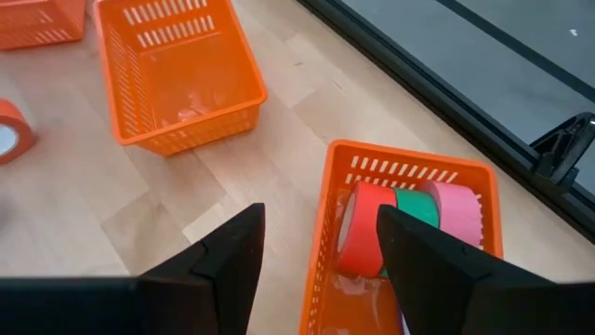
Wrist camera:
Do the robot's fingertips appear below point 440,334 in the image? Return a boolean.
False
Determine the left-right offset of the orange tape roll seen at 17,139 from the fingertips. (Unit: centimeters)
Left by 25.1 cm
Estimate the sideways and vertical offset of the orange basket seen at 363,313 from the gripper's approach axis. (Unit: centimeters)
Right by 3.8 cm, then down by 12.0 cm
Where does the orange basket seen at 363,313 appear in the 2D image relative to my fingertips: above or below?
Below
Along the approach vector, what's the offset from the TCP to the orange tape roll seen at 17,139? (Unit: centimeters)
15.4 cm
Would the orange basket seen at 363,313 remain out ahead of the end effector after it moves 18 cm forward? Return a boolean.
False
